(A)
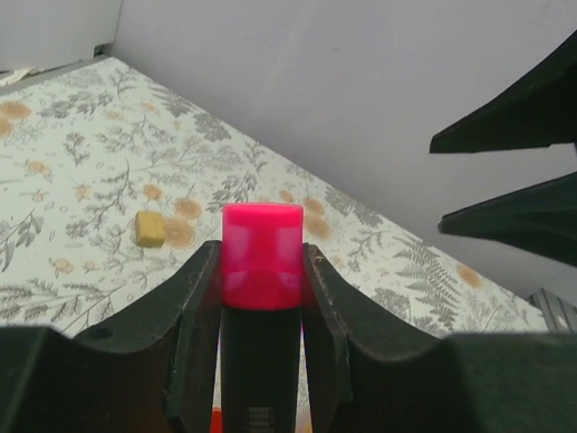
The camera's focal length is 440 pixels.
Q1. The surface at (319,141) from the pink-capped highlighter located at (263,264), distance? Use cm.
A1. 52.4cm.

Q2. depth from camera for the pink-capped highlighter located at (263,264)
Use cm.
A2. 12.5cm.

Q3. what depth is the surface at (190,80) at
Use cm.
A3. 63.2cm.

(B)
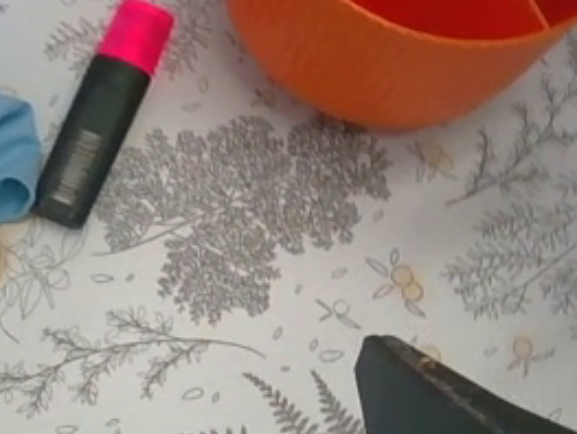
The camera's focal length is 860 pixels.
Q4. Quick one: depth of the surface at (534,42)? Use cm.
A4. 31.9cm.

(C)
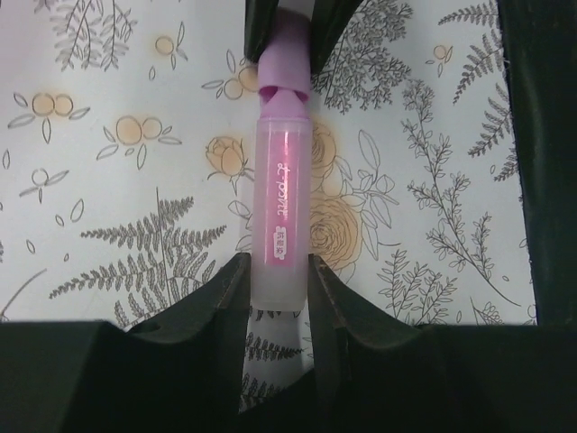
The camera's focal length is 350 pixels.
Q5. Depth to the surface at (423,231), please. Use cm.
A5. 17.7cm.

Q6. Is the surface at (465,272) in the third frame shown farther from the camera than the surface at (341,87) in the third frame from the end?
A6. No.

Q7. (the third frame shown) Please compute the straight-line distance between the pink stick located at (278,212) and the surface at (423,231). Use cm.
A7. 8.2cm.

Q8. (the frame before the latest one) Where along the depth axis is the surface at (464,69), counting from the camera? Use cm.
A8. 32.6cm.

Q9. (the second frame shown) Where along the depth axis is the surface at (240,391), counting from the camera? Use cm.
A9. 34.4cm.

